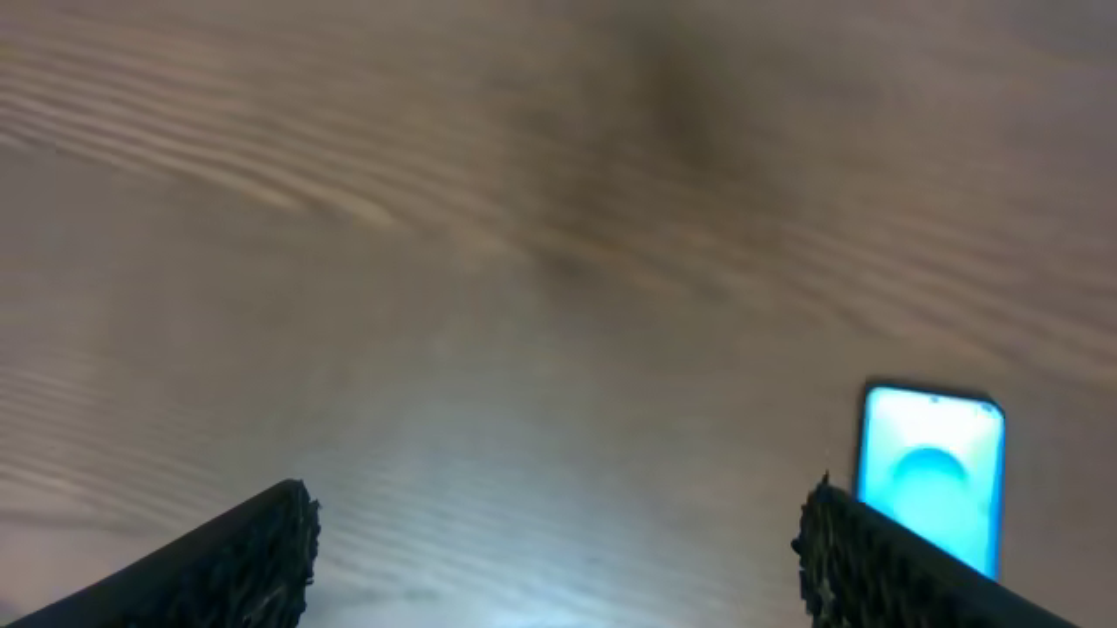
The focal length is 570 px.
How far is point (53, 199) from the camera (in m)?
0.306
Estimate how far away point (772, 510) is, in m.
0.298
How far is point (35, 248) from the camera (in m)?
0.303
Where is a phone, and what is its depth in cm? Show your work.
Position in the image: (929, 480)
Edges: (856, 470), (1001, 485)
Size in pixels = sqrt((1001 - 856)^2 + (485 - 470)^2) = 146 px
Physical size: about 7.6 cm
Depth = focal length * physical size / size in pixels = 570 * 7.6 / 146 = 29.7 cm
